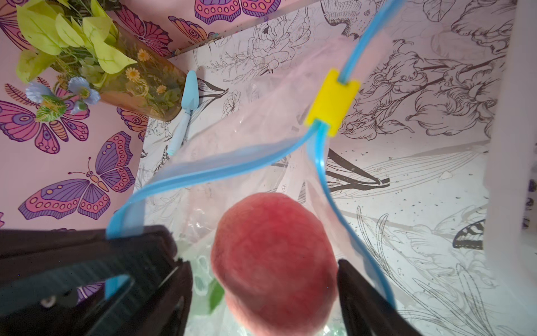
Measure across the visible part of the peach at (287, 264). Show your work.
Real size ≈ 6.1 cm
Opposite edges: (211, 264), (337, 264)
Size in the image = 337 − 211 = 126 px
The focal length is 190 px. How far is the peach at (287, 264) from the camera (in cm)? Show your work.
Depth = focal length × real size ÷ size in the image = 190 × 6.1 ÷ 126 = 9.2 cm
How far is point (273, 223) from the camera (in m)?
0.091
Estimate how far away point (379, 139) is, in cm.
24.1
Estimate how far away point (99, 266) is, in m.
0.061
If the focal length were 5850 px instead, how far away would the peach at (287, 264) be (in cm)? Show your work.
Depth = focal length × real size ÷ size in the image = 5850 × 6.1 ÷ 126 = 283.2 cm
